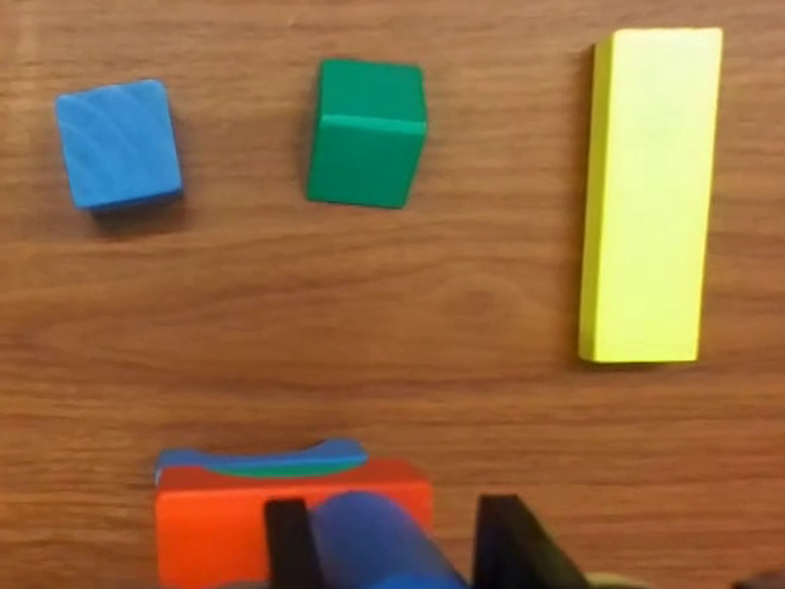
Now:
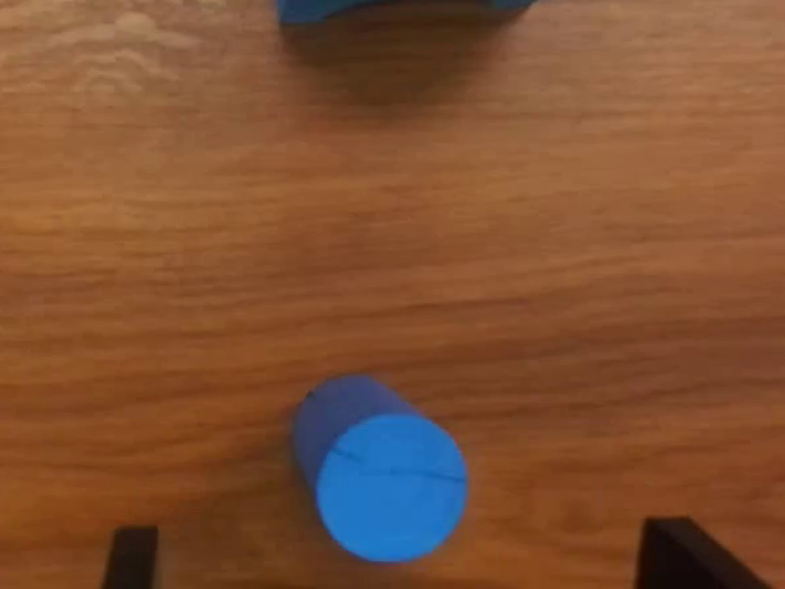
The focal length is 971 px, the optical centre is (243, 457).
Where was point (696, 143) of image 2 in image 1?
out of view
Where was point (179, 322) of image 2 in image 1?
out of view
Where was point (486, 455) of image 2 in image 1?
out of view
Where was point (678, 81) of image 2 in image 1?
hidden
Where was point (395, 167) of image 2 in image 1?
out of view
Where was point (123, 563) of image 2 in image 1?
on the gripper
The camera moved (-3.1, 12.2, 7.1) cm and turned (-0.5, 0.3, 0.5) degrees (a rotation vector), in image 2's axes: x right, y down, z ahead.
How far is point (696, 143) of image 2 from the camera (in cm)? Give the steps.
Same point in image 1: out of view, so can't triangulate
Estimated depth ~ 23.0 cm
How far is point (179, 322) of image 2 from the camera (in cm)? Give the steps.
Same point in image 1: out of view, so can't triangulate
Estimated depth ~ 23.9 cm
